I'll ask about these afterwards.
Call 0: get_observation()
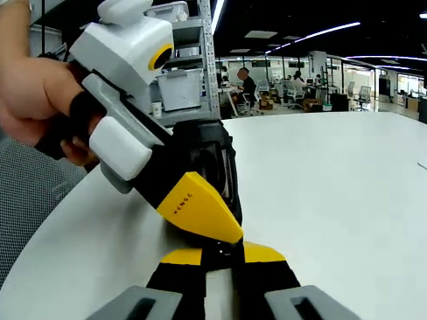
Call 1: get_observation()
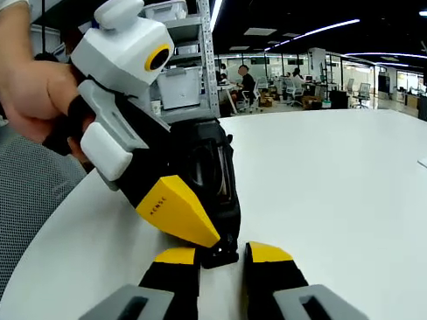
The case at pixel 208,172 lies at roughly 11cm from the camera.
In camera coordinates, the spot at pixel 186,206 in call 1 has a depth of 9cm.
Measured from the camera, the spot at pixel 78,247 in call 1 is 13cm away.
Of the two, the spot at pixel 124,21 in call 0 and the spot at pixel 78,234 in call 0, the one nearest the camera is the spot at pixel 124,21 in call 0.
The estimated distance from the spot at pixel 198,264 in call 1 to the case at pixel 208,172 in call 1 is 6cm.
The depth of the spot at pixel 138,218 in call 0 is 17cm.
